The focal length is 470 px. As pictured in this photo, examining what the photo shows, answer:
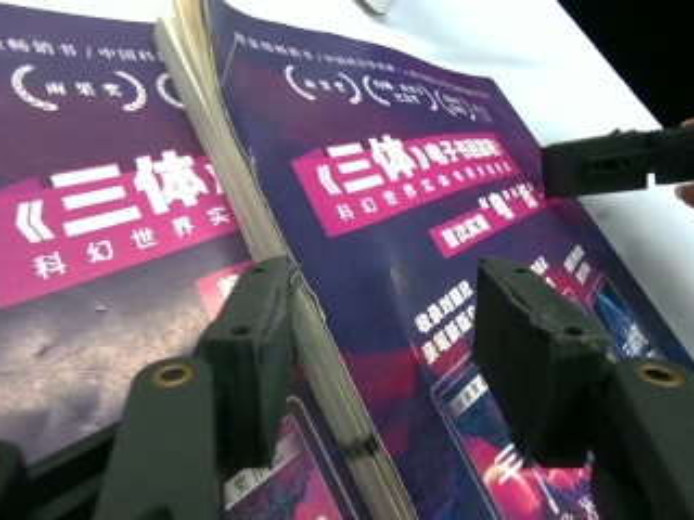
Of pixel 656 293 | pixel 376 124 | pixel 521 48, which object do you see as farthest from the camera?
pixel 521 48

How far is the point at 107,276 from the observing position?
9.7 cm

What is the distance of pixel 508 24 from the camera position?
34.0cm

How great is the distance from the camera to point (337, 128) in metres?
0.143

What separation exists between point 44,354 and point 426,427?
7.7 cm

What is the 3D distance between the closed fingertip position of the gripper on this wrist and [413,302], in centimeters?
1.1

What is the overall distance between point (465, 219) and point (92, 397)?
0.115 meters

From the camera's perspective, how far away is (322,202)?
0.400ft

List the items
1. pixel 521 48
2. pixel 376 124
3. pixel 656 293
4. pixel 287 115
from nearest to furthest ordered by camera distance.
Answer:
pixel 287 115, pixel 376 124, pixel 656 293, pixel 521 48

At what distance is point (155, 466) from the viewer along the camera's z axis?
0.050 metres

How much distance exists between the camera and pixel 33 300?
8.7cm

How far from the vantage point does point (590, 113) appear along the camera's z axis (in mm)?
329

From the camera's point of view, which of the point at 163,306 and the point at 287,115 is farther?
the point at 287,115

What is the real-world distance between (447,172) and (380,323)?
0.075 meters

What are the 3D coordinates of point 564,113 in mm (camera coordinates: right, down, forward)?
(142, -95, 305)

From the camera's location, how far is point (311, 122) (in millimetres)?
137

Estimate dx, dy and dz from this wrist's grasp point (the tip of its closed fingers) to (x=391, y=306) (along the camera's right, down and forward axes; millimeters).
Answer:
(1, 4, 3)

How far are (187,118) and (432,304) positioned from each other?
8.4 centimetres

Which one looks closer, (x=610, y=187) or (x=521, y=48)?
(x=610, y=187)

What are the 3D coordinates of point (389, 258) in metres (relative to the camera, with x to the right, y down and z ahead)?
(0.011, 0.000, 0.125)

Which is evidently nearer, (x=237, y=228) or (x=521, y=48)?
(x=237, y=228)

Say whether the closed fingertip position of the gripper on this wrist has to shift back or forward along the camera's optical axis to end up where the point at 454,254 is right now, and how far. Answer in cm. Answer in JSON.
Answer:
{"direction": "forward", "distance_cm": 2.7}

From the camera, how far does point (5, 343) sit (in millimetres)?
82

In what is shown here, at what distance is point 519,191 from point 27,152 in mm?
168

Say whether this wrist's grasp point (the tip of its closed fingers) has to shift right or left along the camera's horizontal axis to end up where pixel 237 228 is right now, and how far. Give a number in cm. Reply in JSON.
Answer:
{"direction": "left", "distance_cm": 3.7}

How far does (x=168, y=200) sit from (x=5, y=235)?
0.111 feet

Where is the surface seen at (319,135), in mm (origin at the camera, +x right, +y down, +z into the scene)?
(-8, -36, 136)
